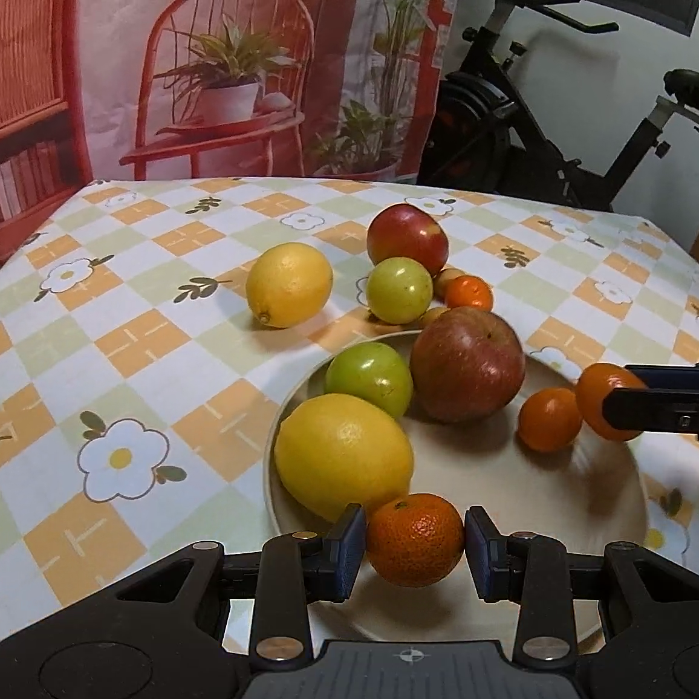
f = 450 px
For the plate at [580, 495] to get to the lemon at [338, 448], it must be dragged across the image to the left.
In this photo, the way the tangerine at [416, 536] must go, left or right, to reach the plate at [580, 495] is right.
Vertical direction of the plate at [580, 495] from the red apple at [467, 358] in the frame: down
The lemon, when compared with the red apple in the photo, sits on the left.
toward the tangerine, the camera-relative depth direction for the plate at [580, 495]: closer
